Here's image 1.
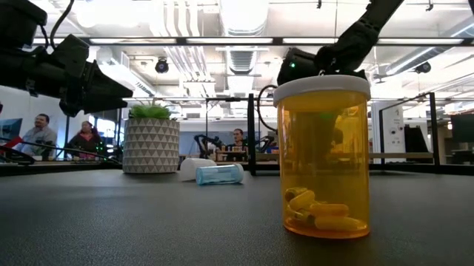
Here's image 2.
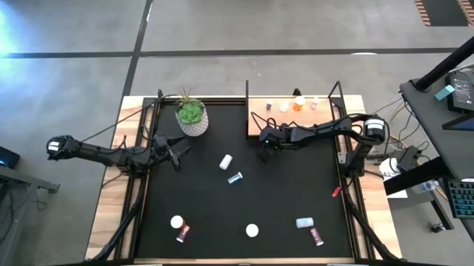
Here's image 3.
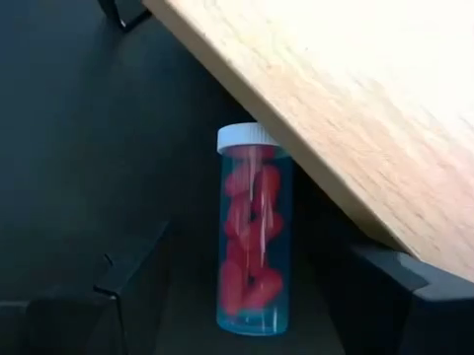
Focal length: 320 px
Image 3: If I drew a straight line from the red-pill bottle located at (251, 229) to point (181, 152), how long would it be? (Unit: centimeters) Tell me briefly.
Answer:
4.2 cm or so.
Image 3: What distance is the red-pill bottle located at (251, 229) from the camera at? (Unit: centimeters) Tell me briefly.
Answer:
Roughly 9.4 cm.
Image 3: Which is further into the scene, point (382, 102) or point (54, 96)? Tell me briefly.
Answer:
That's point (54, 96).
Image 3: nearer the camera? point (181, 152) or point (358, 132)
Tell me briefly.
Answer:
That's point (358, 132).
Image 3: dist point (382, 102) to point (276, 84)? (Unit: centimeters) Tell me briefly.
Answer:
The distance is about 2.9 cm.
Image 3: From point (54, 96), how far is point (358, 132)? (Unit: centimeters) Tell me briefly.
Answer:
Roughly 10.5 cm in a straight line.
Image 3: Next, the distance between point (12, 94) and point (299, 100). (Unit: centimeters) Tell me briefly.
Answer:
The distance is about 10.3 cm.
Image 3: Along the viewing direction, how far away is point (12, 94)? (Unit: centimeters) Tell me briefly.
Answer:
That's 11.1 cm.
